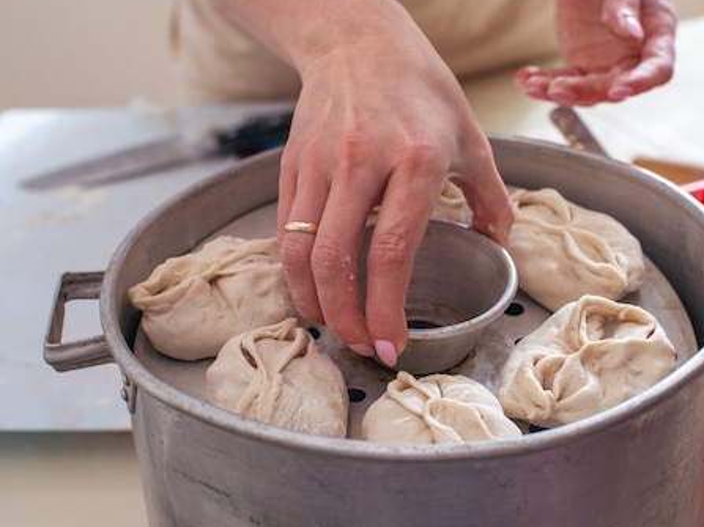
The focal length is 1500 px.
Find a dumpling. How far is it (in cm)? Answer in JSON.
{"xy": [583, 362], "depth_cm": 70.5}
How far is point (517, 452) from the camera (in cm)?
59.0
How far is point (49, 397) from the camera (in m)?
0.911
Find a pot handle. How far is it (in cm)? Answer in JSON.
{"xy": [57, 326], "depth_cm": 68.8}
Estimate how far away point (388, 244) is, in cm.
66.1
